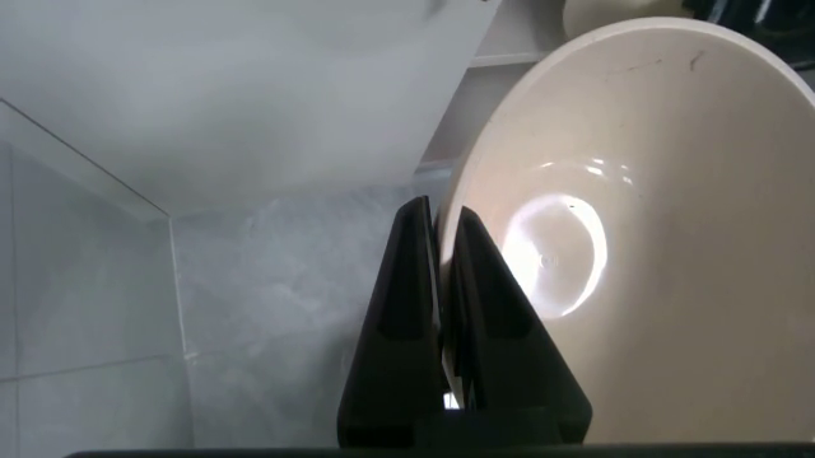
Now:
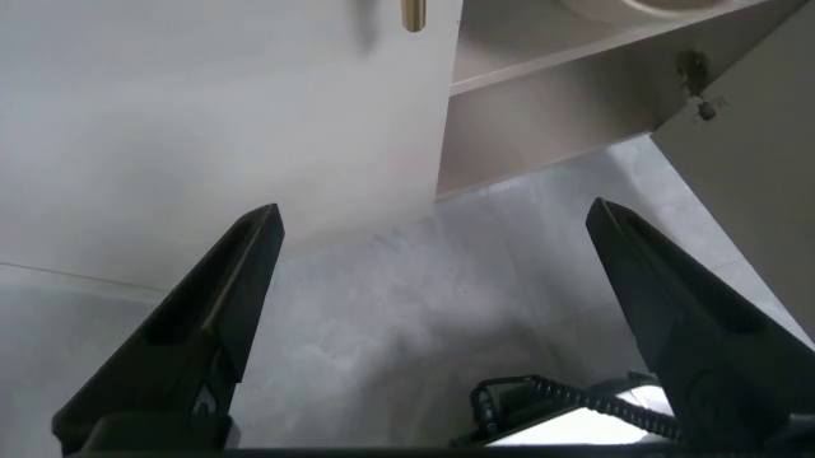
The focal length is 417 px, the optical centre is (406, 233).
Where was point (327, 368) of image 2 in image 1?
[295, 307]
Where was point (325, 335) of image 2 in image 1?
[296, 277]
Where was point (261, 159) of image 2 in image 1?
[311, 91]
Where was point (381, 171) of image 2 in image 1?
[390, 126]
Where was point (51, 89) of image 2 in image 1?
out of view
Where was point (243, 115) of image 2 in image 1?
[322, 47]
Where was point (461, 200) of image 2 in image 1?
[432, 175]
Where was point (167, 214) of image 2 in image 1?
[210, 125]
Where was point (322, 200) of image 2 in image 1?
[333, 144]
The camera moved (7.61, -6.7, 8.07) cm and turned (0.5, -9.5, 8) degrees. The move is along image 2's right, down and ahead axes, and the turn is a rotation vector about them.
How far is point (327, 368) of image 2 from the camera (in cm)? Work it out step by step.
Match in image 1: (295, 307)
Lens distortion: small
With the camera's turn undone = (295, 307) rotated by (-0.5, 9.5, -8) degrees = (377, 318)
Parallax in x = 377 - 327 = 50 px
Pixels from centre = 377 - 406 = -29 px
Depth = (focal length × move right - pixels from centre × move ahead) / parallax = (417 × 7.61 - (-29) × 8.07) / 50 = (3173.37 - (-234.03)) / 50 = 3407.4 / 50 = 68.1 cm
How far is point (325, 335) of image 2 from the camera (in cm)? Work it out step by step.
Match in image 1: (296, 277)
Lens distortion: small
With the camera's turn undone = (296, 277) rotated by (-0.5, 9.5, -8) degrees = (374, 289)
Parallax in x = 374 - 325 = 49 px
Pixels from centre = 374 - 406 = -32 px
Depth = (focal length × move right - pixels from centre × move ahead) / parallax = (417 × 7.61 - (-32) × 8.07) / 49 = (3173.37 - (-258.24)) / 49 = 3431.61 / 49 = 70.0 cm
